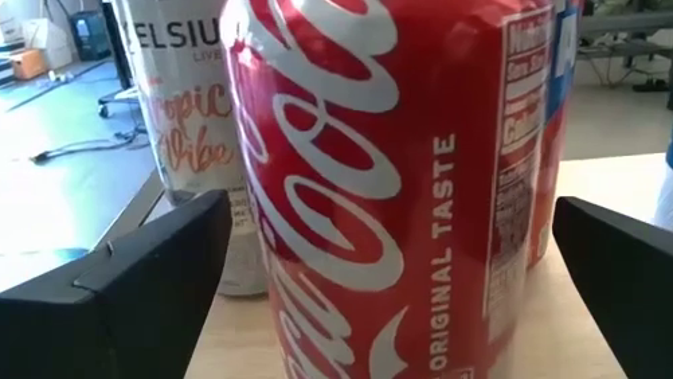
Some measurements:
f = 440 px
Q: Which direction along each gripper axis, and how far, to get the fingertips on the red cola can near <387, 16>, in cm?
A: 0.7 left, 5.0 up, 3.2 back
